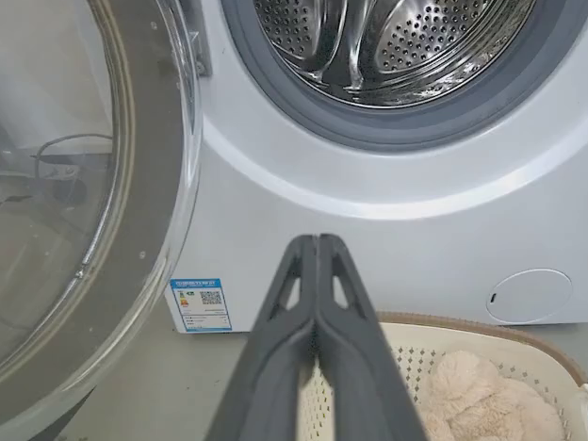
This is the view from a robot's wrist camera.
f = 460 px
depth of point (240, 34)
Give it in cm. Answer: 43.9 cm
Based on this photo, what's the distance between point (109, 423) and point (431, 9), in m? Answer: 0.743 m
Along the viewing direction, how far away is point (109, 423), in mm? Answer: 623 mm
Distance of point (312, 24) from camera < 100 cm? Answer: yes
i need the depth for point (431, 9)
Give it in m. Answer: 0.680 m
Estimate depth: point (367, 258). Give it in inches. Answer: 22.6 in
